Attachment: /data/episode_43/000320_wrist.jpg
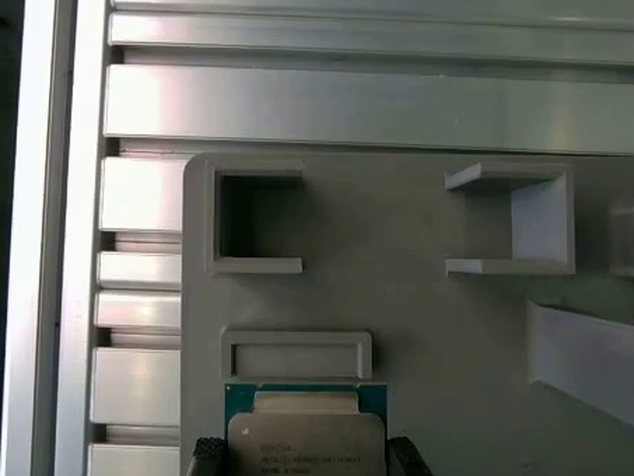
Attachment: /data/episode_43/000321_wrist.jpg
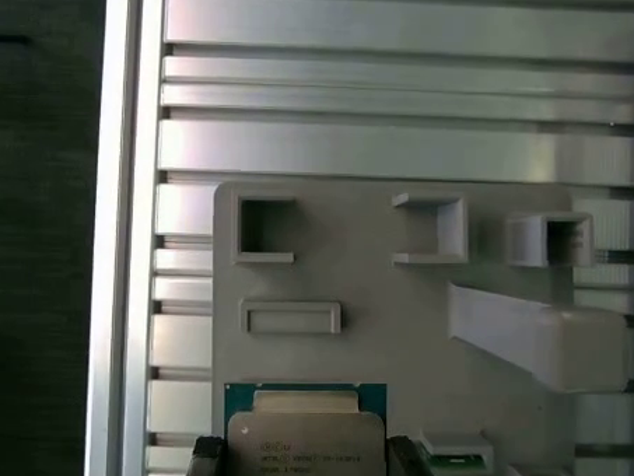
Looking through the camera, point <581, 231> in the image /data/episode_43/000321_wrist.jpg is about 30.8 cm away.
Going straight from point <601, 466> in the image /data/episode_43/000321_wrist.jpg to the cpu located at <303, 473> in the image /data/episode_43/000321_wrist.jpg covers 28.4 cm.
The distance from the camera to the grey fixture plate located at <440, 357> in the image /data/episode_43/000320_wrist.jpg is 22.8 cm.
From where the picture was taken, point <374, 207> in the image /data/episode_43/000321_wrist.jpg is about 33.6 cm away.
